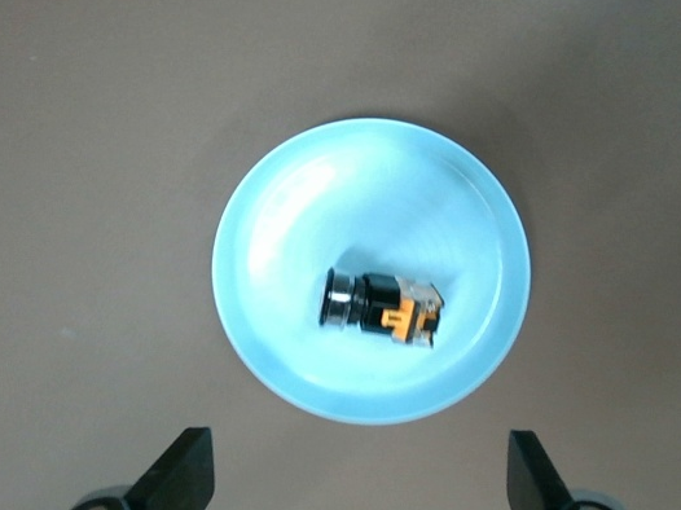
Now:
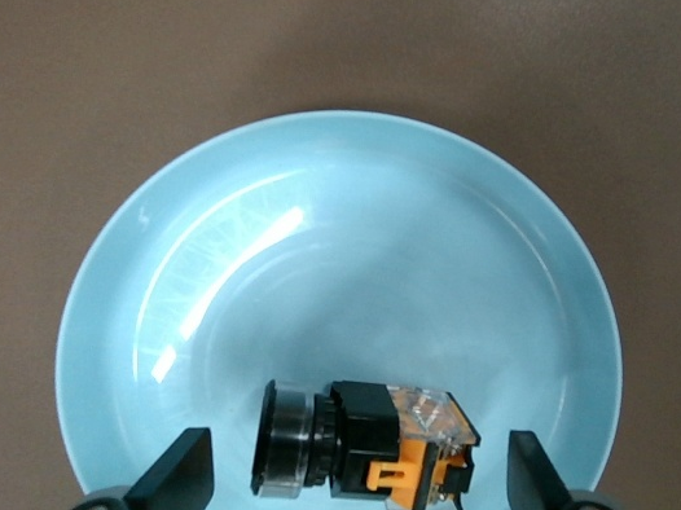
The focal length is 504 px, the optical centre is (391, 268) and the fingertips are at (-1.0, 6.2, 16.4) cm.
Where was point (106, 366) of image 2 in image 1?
[236, 257]
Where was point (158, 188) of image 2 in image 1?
[270, 160]
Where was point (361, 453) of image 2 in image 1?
[379, 306]
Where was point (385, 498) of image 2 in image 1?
[390, 332]
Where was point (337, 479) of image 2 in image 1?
[364, 320]
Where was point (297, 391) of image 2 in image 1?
[345, 274]
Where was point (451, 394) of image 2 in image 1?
[432, 284]
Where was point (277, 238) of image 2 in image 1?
[334, 187]
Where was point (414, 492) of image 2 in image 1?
[407, 330]
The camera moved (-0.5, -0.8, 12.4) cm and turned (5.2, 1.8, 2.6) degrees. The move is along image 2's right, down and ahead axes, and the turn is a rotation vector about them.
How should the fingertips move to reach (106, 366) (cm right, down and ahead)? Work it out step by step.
Same point in image 1: (236, 257)
Lens distortion: small
Without the rotation = (236, 257) rotated by (-5.2, -1.8, -2.6) degrees = (219, 310)
Disparity in x = 219 - 106 = 113 px
Pixels from centre = 219 - 391 = -172 px
Depth = (focal length · move right - pixels from centre · move ahead) / disparity = (504 · (-0.5) - (-172) · 12.4) / 113 = (-252 - (-2132.8)) / 113 = 1880.8 / 113 = 16.6 cm
Right of the camera = (x - centre x) · depth / focal length = (106 - 391) · 16.6 / 504 = -9.4 cm
Down from the camera = (y - centre y) · depth / focal length = (366 - 268) · 16.6 / 504 = 3.2 cm
From the fingertips = (right, down, depth) - fingertips = (-9.4, 3.2, 16.6) - (-1.0, 6.2, 16.4) = (-8.4, -3.0, 0.2) cm
Would closing now pinch that exact spot? no
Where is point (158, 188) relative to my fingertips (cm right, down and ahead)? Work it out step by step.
Same point in image 1: (270, 160)
Lens distortion: small
Without the rotation = (270, 160) rotated by (-5.2, -1.8, -2.6) degrees = (251, 212)
Disparity in x = 251 - 158 = 93 px
Pixels from centre = 251 - 391 = -140 px
Depth = (focal length · move right - pixels from centre · move ahead) / disparity = (504 · (-0.5) - (-140) · 12.4) / 93 = (-252 - (-1736)) / 93 = 1484 / 93 = 16.0 cm
Right of the camera = (x - centre x) · depth / focal length = (158 - 391) · 16.0 / 504 = -7.4 cm
Down from the camera = (y - centre y) · depth / focal length = (188 - 268) · 16.0 / 504 = -2.5 cm
From the fingertips = (right, down, depth) - fingertips = (-7.4, -2.5, 16.0) - (-1.0, 6.2, 16.4) = (-6.4, -8.7, -0.4) cm
Would closing now pinch that exact spot? no
